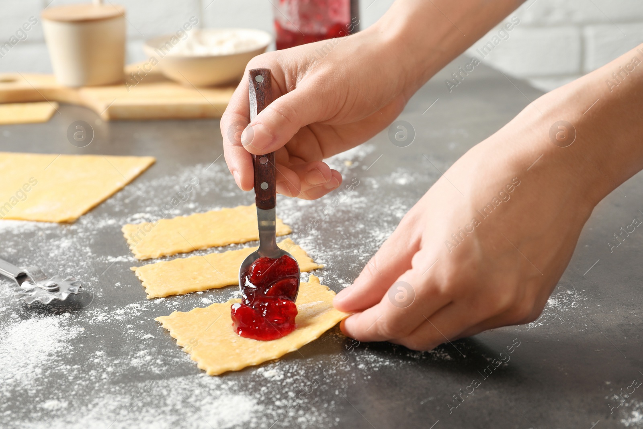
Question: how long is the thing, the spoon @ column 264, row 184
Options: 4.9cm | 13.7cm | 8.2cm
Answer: 13.7cm

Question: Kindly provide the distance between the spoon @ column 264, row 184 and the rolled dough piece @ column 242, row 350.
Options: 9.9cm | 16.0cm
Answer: 9.9cm

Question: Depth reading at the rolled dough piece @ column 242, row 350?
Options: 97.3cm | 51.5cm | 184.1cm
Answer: 51.5cm

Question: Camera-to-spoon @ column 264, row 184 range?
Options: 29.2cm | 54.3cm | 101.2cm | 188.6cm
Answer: 54.3cm

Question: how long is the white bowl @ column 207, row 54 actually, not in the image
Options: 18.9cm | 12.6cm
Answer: 12.6cm

